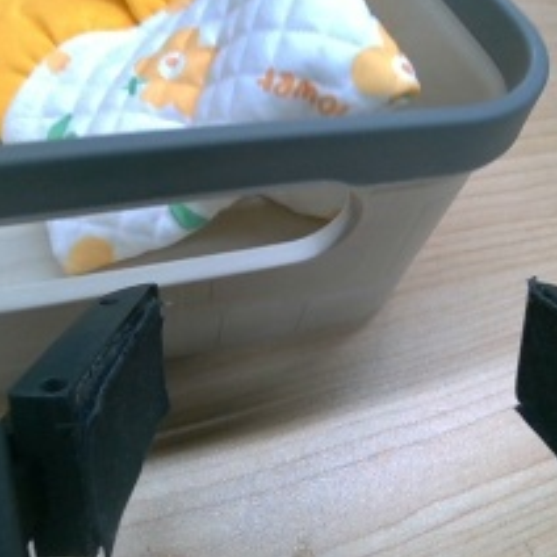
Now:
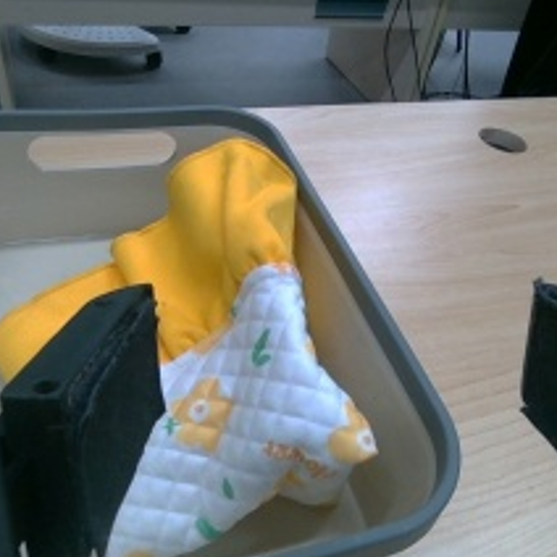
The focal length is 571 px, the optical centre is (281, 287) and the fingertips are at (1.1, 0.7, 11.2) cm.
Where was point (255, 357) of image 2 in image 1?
out of view
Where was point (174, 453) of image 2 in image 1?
[140, 117]
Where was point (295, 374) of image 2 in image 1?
out of view
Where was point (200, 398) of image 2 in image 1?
[174, 50]
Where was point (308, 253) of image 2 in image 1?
out of view
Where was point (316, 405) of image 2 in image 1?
[335, 15]
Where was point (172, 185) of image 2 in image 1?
out of view
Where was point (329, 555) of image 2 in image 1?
[354, 135]
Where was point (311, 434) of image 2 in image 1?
[328, 55]
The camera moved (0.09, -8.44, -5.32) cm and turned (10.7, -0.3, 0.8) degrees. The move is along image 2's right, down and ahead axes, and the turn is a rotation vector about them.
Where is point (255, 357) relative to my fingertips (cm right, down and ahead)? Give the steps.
In image 1: out of view, so can't triangulate
Estimated depth ≈ 22.6 cm
Right of the camera = (x - centre x) · depth / focal length = (255 - 281) · 22.6 / 571 = -1.0 cm
Down from the camera = (y - centre y) · depth / focal length = (357 - 287) · 22.6 / 571 = 2.8 cm
Offset = (right, down, depth) - fingertips = (-1.0, 2.8, 22.6) - (1.1, 0.7, 11.2) = (-2.1, 2.1, 11.4) cm
Between the fingers? no
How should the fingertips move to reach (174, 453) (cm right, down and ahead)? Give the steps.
In image 1: (140, 117)
Lens distortion: small
Without the rotation = (140, 117) rotated by (-10.7, 0.3, -0.8) degrees = (147, 230)
Shift in y = 230 - 453 = -223 px
Pixels from centre = 230 - 287 = -57 px
Depth = (focal length · move down - pixels from centre · move ahead) / shift = (571 · (-8.44) - (-57) · (-5.32)) / (-223) = (-4819.24 - 303.24) / (-223) = -5122.48 / (-223) = 23.0 cm
Right of the camera = (x - centre x) · depth / focal length = (174 - 281) · 23.0 / 571 = -4.3 cm
Down from the camera = (y - centre y) · depth / focal length = (453 - 287) · 23.0 / 571 = 6.7 cm
Offset = (right, down, depth) - fingertips = (-4.3, 6.7, 23.0) - (1.1, 0.7, 11.2) = (-5.4, 6.0, 11.8) cm
Between the fingers? no
